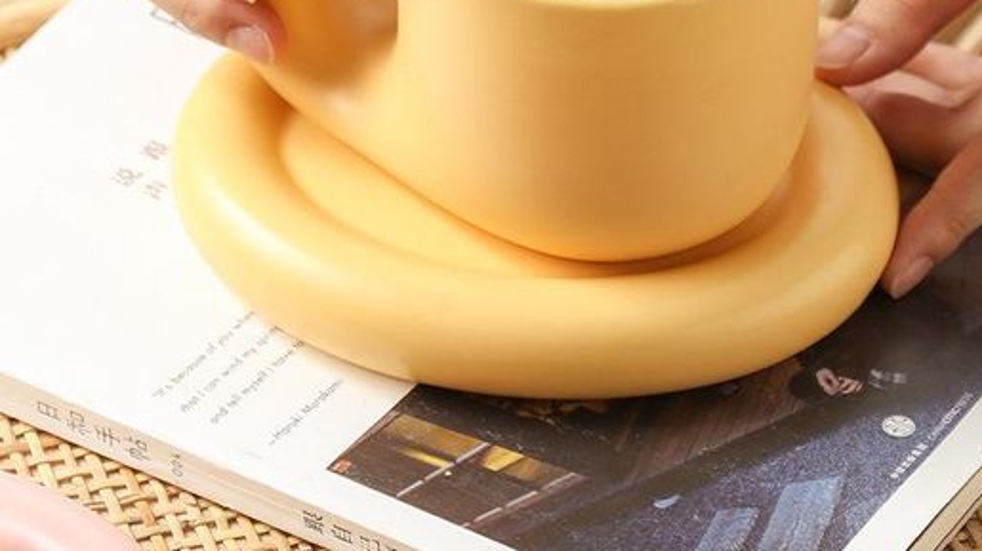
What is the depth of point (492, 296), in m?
0.762
